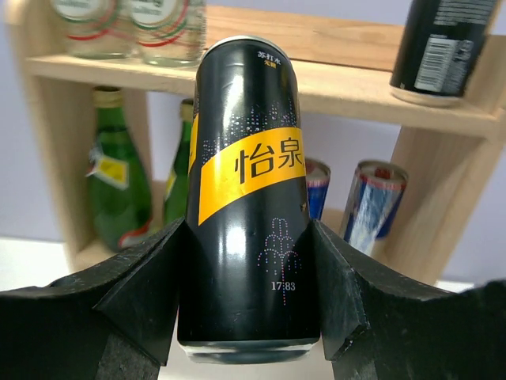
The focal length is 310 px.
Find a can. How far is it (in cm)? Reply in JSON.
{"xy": [248, 304], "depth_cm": 10.5}
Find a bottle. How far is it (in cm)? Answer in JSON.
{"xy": [118, 188], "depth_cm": 31.8}
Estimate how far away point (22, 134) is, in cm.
55.9
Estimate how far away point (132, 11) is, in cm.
25.5
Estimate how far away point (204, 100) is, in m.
0.150
